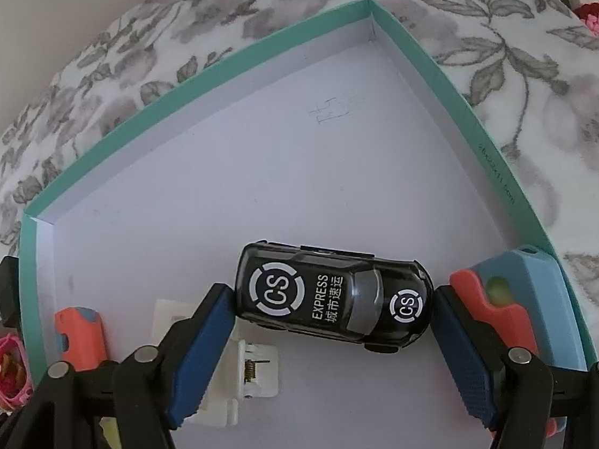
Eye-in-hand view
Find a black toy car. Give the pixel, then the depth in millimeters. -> x=333, y=301, 101 millimetres
